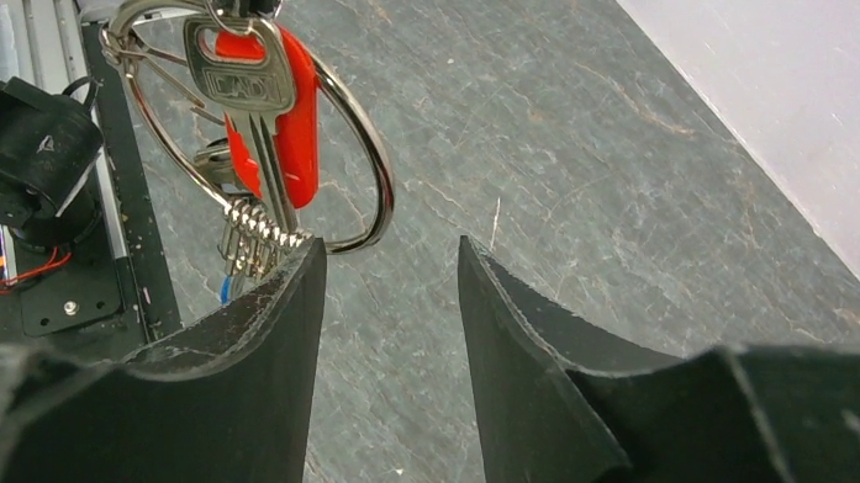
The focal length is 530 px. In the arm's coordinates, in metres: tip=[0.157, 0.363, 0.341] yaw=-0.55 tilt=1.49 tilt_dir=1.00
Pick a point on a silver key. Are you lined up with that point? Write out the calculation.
Silver key: pixel (246, 85)
Where the gripper would land if it went straight down: (316, 444)
Offset right in the picture ≈ -0.039 m
Offset up in the picture ≈ 0.008 m
Picture right, in the arm's axes = (cos(yaw), sin(yaw)) = (cos(-0.55), sin(-0.55)) = (0.853, -0.523)
Picture up, in the arm's axes = (-sin(yaw), cos(yaw)) = (0.523, 0.853)
Move = offset right × picture right + offset up × picture up = -0.039 × (0.853, -0.523) + 0.008 × (0.523, 0.853) = (-0.029, 0.027) m
New position = tip + move = (0.157, 0.363) + (-0.029, 0.027) = (0.128, 0.390) m
Distance to move = √((-0.029)² + 0.027²) = 0.040 m
Lined up (within 0.02 m)? 0.040 ≥ 0.02, so no
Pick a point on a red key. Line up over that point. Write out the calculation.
Red key: pixel (297, 125)
Where the gripper would land if it went straight down: (316, 444)
Offset right in the picture ≈ -0.028 m
Offset up in the picture ≈ 0.003 m
Picture right, in the arm's axes = (cos(yaw), sin(yaw)) = (cos(-0.55), sin(-0.55)) = (0.853, -0.523)
Picture up, in the arm's axes = (-sin(yaw), cos(yaw)) = (0.523, 0.853)
Move = offset right × picture right + offset up × picture up = -0.028 × (0.853, -0.523) + 0.003 × (0.523, 0.853) = (-0.022, 0.017) m
New position = tip + move = (0.157, 0.363) + (-0.022, 0.017) = (0.135, 0.380) m
Distance to move = √((-0.022)² + 0.017²) = 0.028 m
Lined up already (within 0.02 m)? 0.028 ≥ 0.02, so no
